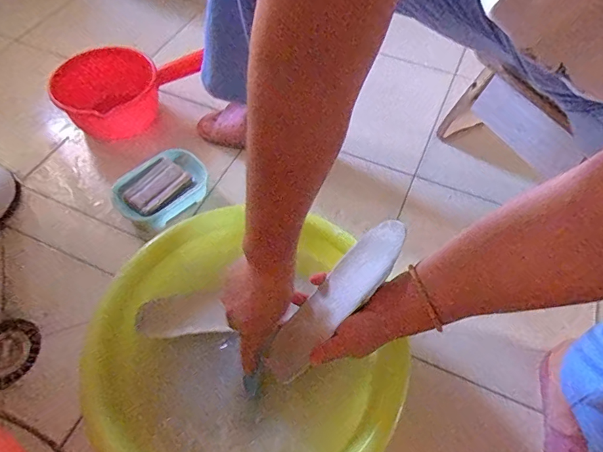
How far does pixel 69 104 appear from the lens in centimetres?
64.7

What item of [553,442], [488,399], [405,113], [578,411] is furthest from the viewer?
[405,113]

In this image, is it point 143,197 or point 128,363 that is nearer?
point 128,363

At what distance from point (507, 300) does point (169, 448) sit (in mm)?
367

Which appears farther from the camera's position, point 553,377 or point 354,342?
point 553,377

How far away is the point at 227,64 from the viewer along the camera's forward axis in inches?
24.69

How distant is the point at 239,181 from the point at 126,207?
19.8cm

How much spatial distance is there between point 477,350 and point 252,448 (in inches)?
12.50

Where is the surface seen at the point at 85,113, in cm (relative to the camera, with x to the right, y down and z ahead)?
(-34.4, -18.0, 66.1)

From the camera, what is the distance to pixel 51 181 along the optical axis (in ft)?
2.291

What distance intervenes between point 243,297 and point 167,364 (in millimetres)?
137

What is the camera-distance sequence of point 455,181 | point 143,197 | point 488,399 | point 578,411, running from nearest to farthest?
1. point 578,411
2. point 488,399
3. point 143,197
4. point 455,181

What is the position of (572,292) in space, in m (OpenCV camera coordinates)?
(0.193, 0.047, 0.295)

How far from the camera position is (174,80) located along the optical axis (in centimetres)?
74.2

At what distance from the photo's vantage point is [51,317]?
57.7cm

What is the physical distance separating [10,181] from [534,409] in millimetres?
822

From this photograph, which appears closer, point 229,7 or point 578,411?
point 578,411

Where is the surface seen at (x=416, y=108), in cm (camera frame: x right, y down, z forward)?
(25.0, -25.5, 90.1)

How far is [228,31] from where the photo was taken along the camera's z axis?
58.8 cm

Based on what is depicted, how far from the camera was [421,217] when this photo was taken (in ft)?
2.149

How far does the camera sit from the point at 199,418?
1.488 feet

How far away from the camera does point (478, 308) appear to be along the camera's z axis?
14.03 inches

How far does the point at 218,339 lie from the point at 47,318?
270mm
